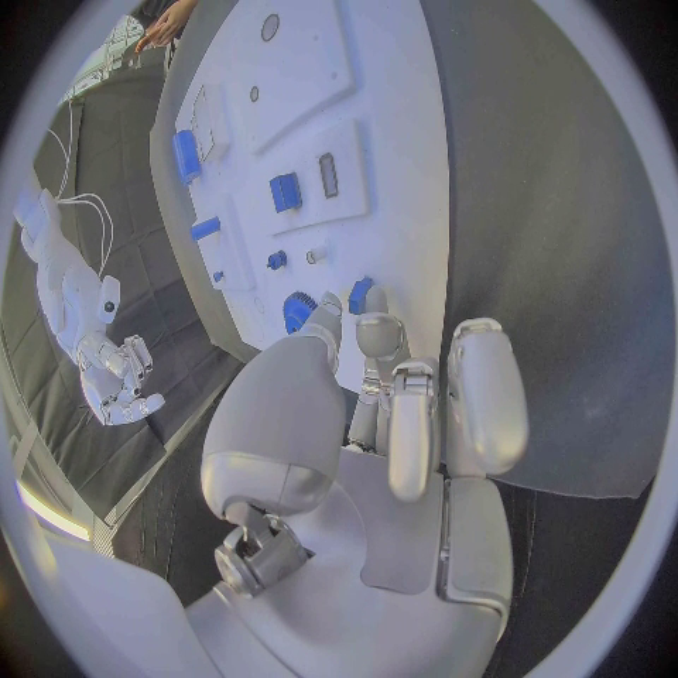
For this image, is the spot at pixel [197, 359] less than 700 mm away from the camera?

no

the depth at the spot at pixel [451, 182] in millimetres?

86

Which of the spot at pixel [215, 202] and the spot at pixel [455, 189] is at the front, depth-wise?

spot at pixel [455, 189]

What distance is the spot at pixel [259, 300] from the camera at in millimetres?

266

